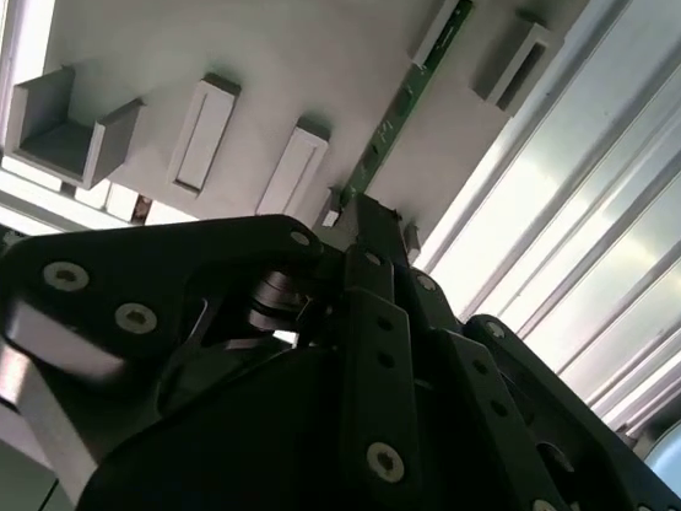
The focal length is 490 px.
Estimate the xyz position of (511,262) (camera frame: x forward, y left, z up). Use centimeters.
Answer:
(28.2, -9.9, -0.4)

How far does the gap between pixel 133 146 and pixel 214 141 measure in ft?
0.149

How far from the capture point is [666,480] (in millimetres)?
328

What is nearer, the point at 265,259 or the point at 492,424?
the point at 492,424

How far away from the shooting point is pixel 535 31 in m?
0.190

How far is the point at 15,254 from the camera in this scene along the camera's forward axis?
0.072 m

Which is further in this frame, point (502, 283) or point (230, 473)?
point (502, 283)

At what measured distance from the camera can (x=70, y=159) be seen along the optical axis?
0.711 feet

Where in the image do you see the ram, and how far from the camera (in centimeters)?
(394, 113), 22.5 centimeters

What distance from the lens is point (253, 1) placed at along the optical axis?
0.208 meters

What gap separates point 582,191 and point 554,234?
2.8cm

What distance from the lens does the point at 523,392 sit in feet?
0.361

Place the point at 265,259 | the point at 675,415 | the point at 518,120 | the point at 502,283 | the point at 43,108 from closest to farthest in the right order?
the point at 265,259 < the point at 43,108 < the point at 518,120 < the point at 502,283 < the point at 675,415

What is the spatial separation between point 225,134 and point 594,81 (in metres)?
0.179

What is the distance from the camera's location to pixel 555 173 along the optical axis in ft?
0.832

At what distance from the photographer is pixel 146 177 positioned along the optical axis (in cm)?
25.1

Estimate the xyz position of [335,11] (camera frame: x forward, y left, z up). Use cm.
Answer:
(20.9, 0.2, 10.6)

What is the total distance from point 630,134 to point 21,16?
0.297 metres
